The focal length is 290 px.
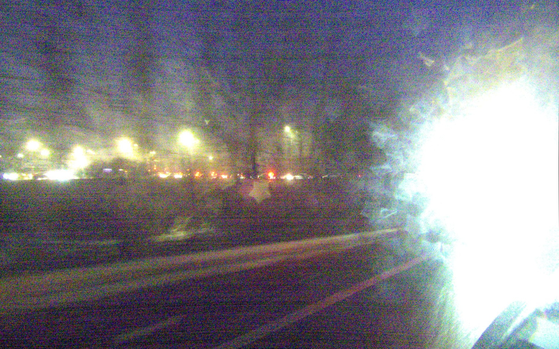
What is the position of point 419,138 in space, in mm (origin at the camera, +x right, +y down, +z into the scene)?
(8236, -1784, 16533)

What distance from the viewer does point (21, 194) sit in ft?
19.1

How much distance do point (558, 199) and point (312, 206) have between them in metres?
14.7

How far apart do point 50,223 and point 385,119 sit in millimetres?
14679

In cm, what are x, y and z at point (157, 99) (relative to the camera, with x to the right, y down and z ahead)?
(-304, -179, 744)

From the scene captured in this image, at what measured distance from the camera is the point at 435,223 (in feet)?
25.5

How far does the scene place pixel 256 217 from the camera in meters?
9.52

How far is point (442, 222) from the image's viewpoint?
325 inches

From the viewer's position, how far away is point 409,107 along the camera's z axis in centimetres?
1704

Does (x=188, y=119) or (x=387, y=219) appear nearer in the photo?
(x=387, y=219)

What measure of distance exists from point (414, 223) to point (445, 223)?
3.04 ft

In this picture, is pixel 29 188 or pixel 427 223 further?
pixel 427 223

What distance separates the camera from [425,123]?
17400 mm

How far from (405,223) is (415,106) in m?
10.4

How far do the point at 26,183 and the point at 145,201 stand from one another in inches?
149

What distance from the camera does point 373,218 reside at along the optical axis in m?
9.15

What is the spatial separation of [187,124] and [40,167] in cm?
705

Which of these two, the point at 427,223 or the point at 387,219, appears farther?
the point at 387,219

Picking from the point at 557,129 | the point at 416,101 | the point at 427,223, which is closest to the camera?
the point at 427,223

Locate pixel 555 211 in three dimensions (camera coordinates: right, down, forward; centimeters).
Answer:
(1039, 145, 1073)

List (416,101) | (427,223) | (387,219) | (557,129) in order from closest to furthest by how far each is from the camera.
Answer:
(427,223) < (387,219) < (416,101) < (557,129)

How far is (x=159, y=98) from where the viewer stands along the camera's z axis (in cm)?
745

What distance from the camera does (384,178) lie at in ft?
45.6
